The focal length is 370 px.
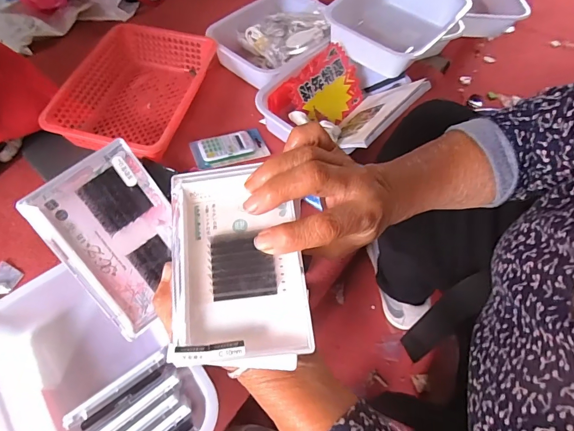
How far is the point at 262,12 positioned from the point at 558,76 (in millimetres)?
1024

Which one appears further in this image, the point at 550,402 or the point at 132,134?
the point at 132,134

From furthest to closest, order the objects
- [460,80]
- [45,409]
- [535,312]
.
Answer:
1. [460,80]
2. [45,409]
3. [535,312]

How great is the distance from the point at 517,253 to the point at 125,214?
11.35 inches

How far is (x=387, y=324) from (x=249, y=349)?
23.33 inches

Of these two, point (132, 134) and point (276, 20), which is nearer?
point (132, 134)

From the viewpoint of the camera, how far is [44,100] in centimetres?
61.4

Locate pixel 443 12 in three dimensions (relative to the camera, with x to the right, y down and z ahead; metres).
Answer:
(0.346, -0.453, 0.854)

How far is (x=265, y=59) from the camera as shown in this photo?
2.705 feet

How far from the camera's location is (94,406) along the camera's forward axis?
406 millimetres

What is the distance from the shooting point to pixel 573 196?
11.16 inches

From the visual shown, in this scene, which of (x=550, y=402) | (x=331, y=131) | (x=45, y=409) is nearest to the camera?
(x=550, y=402)

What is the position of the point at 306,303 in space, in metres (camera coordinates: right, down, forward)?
(0.011, 0.052, 0.221)

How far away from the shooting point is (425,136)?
0.487m

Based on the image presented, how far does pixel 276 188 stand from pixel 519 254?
19.3 cm

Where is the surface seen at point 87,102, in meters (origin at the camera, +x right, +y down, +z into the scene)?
(-0.397, -0.224, 0.694)

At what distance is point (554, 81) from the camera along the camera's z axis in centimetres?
128.9

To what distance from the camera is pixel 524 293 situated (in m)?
0.264

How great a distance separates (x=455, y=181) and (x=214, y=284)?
0.746ft

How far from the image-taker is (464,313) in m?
0.370

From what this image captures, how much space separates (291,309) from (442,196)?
183 mm

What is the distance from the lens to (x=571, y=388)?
8.26 inches

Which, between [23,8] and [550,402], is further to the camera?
[23,8]
